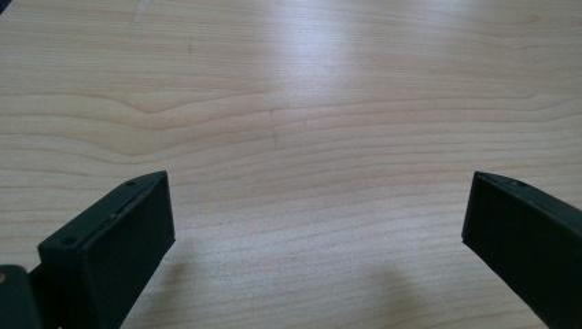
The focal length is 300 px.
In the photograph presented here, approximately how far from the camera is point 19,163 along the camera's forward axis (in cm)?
11.7

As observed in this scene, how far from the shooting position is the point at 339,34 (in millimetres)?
194

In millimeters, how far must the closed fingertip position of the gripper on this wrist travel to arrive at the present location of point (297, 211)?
14

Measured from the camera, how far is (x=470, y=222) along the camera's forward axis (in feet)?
0.291

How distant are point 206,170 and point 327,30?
0.423 feet

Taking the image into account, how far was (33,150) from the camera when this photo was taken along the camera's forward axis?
12.2 centimetres

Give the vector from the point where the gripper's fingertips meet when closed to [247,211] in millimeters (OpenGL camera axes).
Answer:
(-27, -11, -3)

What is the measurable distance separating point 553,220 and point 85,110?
0.564ft

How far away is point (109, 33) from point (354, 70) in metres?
0.143

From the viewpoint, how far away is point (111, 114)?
0.136 metres

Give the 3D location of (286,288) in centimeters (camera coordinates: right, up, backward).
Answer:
(-0.2, -4.3, -10.2)

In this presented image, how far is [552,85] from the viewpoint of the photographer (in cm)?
18.9

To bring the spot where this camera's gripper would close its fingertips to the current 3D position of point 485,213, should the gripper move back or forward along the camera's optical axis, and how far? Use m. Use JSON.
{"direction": "back", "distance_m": 0.031}

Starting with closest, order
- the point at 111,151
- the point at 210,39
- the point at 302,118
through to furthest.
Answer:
1. the point at 111,151
2. the point at 302,118
3. the point at 210,39

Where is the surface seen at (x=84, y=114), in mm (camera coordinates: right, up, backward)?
(-94, 23, -135)

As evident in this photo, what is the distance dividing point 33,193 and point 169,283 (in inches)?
2.53

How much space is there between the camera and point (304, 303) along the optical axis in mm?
100

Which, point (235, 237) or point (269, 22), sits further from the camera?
point (269, 22)

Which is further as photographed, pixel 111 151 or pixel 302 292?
pixel 111 151

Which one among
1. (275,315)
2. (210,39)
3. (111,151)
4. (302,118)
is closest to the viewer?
(275,315)

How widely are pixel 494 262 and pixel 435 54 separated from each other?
0.510ft

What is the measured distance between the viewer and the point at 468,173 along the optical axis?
0.140 metres

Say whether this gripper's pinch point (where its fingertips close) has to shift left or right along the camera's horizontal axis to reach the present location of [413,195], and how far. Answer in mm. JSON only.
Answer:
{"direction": "right", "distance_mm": 44}

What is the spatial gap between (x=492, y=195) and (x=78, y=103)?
0.168 meters

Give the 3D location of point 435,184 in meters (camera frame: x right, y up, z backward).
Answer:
(0.065, -0.009, -0.134)

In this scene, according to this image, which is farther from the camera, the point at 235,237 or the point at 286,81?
the point at 286,81

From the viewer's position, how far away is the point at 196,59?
16.5 cm
